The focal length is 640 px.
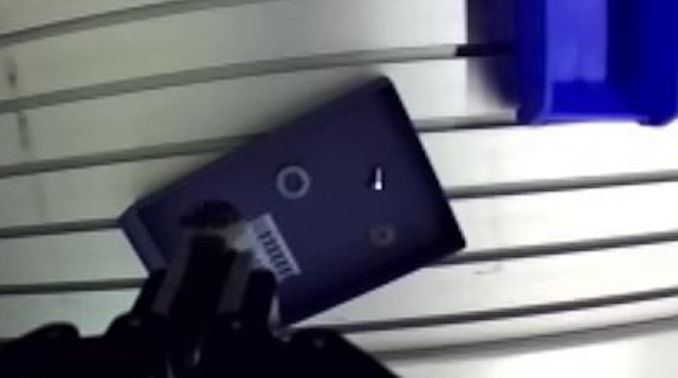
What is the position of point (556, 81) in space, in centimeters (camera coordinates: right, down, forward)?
(15.1, -7.5, 41.9)

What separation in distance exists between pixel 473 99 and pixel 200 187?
0.199m

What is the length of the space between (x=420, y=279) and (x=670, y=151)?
0.711 ft

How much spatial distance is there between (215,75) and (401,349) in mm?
250

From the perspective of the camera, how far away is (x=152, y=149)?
1.458ft

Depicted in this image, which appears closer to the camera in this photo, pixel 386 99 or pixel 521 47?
pixel 521 47

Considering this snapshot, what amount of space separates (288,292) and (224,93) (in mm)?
152

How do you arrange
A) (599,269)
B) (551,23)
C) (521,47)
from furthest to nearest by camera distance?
1. (599,269)
2. (521,47)
3. (551,23)

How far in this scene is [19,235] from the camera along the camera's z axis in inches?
18.21

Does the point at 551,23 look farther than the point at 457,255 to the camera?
No

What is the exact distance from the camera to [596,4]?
1.326 ft

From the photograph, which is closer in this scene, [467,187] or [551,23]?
[551,23]

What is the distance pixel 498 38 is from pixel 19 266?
1.333 feet

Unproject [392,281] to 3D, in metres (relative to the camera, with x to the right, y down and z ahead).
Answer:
(0.037, 0.063, 0.431)

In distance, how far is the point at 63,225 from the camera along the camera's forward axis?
1.514ft

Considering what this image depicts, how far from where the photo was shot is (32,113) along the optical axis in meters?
0.430

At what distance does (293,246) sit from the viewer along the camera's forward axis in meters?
0.451

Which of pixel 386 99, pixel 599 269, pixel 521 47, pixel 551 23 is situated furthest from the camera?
pixel 599 269

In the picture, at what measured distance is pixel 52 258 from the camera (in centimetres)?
46.3

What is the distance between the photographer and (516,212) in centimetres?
44.9

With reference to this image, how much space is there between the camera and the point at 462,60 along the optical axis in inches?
16.55

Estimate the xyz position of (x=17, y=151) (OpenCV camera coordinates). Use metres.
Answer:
(-0.244, -0.031, 0.438)

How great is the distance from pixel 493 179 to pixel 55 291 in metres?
0.349
